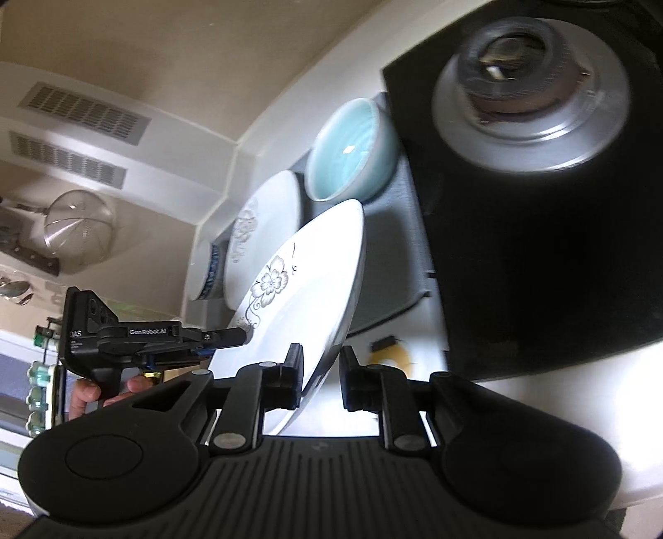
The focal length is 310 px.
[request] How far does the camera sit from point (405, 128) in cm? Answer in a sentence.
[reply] It's roughly 29.3 centimeters from the lens.
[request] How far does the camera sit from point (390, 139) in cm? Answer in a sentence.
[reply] It's roughly 25.6 centimeters from the lens.
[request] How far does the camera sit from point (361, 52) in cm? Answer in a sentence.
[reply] It's roughly 39.5 centimeters from the lens.
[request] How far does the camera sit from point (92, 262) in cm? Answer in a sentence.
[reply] It's roughly 47.8 centimeters from the lens.
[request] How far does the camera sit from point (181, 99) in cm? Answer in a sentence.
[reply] It's roughly 48.3 centimeters from the lens.
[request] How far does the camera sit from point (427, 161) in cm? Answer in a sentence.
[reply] It's roughly 26.0 centimeters from the lens.
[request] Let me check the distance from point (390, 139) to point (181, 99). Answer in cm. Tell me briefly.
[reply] Approximately 46.3 centimeters.
